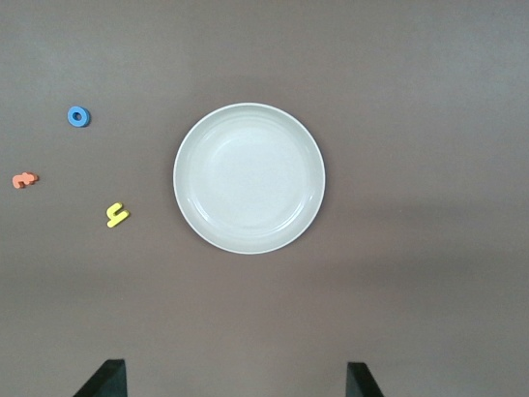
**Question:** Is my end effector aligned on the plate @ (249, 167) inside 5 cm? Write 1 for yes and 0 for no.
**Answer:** 0

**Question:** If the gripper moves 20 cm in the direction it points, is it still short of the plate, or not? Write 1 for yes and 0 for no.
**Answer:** 1

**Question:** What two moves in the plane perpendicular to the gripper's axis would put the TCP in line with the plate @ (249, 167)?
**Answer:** left 0.5 cm / up 10.9 cm

